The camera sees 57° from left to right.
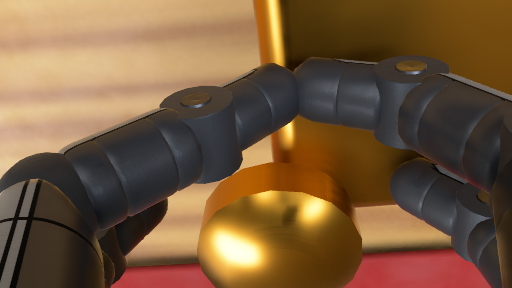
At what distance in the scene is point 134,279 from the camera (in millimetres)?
351

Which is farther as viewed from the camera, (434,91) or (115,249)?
(115,249)

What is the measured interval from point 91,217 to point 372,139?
86 millimetres

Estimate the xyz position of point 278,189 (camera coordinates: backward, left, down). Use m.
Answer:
(-0.134, -0.006, 0.013)

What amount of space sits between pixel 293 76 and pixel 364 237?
0.25m

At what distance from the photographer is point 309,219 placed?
13.4 cm

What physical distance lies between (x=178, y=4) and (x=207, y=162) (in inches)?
7.04

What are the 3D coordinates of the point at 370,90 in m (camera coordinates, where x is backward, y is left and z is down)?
(-0.103, -0.025, -0.012)

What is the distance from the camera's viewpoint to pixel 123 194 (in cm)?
8.7

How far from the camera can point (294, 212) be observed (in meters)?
0.13

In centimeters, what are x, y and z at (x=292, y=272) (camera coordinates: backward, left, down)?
(-14.0, -1.1, 3.8)

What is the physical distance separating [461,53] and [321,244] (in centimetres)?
6.4

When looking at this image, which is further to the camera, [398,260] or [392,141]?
[398,260]

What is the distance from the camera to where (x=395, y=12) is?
0.12 meters

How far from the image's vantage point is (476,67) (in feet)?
0.42

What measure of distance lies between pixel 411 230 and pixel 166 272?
0.18 meters

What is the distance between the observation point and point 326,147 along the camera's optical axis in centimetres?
14.2

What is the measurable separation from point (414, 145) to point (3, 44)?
0.837 ft

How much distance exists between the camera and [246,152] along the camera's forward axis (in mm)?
304

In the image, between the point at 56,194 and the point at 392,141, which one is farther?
the point at 392,141

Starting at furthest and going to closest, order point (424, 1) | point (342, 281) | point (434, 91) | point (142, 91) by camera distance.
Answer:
point (142, 91) > point (342, 281) > point (424, 1) > point (434, 91)

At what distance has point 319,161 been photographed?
14.5 centimetres

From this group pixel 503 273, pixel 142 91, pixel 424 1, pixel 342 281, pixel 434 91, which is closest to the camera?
pixel 503 273
